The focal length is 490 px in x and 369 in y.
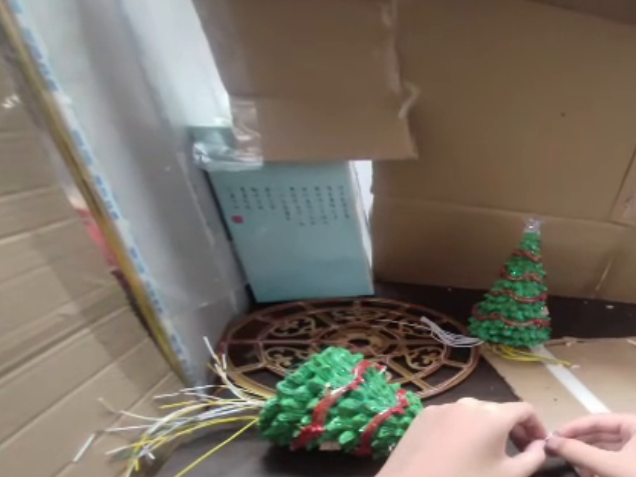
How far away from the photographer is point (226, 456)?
38.1cm

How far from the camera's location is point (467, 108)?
59.0cm

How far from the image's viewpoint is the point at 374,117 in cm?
57.0

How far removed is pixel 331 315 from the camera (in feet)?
2.040

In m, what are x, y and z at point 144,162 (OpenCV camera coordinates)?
(-0.118, -0.068, 0.485)

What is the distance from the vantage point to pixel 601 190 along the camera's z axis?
1.939 ft

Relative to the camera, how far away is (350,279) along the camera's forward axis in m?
0.665

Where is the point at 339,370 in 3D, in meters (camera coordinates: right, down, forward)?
(0.009, 0.124, 0.364)

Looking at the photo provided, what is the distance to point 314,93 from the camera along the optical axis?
0.577 m

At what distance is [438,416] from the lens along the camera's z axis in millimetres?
301

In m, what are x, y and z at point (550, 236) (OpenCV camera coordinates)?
(0.308, -0.018, 0.654)

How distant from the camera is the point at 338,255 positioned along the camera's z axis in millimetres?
655
